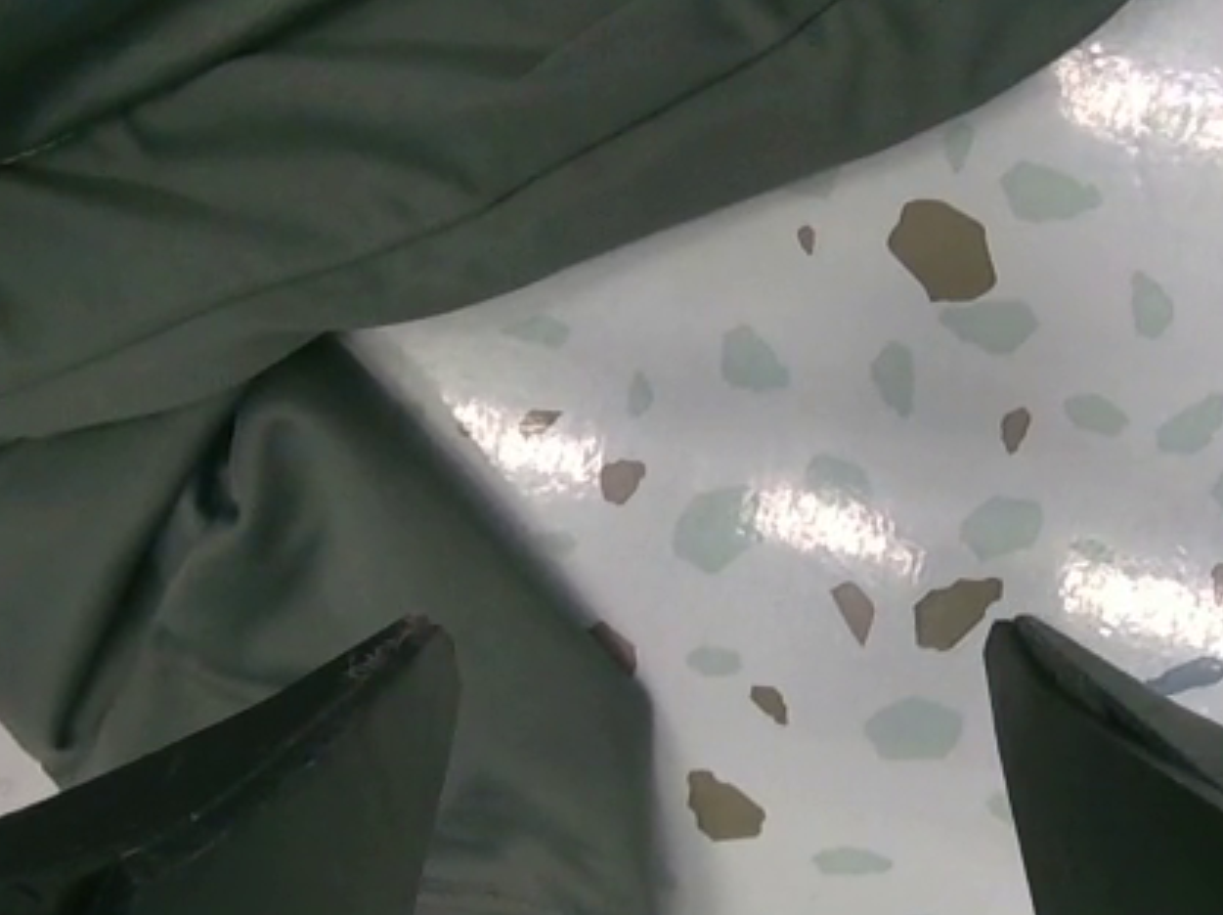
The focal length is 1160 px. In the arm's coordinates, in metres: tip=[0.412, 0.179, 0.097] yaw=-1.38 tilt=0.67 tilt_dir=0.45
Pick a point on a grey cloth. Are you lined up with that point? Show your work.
Grey cloth: at (171, 80)
Where the gripper would land, going straight down: (808, 496)
Offset right in the picture ≈ -0.107 m
Offset up in the picture ≈ 0.078 m
Picture right, in the arm's axes = (cos(yaw), sin(yaw)) = (cos(-1.38), sin(-1.38)) = (0.190, -0.982)
Picture up, in the arm's axes = (-sin(yaw), cos(yaw)) = (0.982, 0.190)
Move = offset right × picture right + offset up × picture up = -0.107 × (0.190, -0.982) + 0.078 × (0.982, 0.190) = (0.056, 0.120) m
New position = tip + move = (0.412, 0.179) + (0.056, 0.120) = (0.468, 0.299) m
Length of the move = √(0.056² + 0.120²) = 0.132 m
Lined up (within 0.02 m)? 0.132 ≥ 0.02, so no
